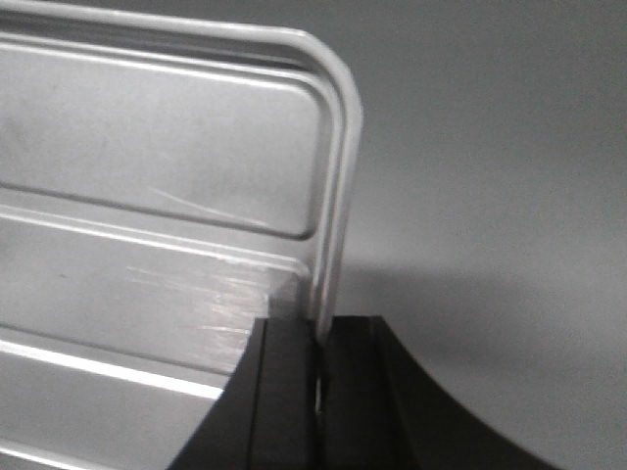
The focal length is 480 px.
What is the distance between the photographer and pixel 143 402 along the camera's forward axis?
0.149m

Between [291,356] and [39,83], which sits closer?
[291,356]

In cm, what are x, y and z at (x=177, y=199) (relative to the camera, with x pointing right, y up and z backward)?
(-3.8, 0.5, -13.6)

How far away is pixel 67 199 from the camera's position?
0.140 meters

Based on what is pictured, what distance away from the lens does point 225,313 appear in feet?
0.452

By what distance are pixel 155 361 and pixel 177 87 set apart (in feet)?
0.266

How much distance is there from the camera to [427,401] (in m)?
0.079

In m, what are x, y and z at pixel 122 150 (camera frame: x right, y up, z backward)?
(-0.052, 0.019, -0.133)

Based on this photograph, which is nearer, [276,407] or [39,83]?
[276,407]

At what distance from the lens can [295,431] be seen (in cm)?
7.5

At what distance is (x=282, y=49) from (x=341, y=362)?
0.068m

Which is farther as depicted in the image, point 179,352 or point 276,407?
point 179,352

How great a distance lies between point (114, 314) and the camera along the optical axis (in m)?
0.144

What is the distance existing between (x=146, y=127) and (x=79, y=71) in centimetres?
2.3

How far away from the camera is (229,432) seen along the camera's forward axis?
0.073 m

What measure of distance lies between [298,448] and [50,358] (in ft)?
0.373

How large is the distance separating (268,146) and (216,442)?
70 millimetres

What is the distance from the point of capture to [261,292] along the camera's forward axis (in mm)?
131

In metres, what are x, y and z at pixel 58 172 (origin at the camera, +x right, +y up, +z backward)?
(-0.072, 0.013, -0.138)

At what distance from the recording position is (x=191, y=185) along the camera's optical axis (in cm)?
13.4

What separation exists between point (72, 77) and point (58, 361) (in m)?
0.087
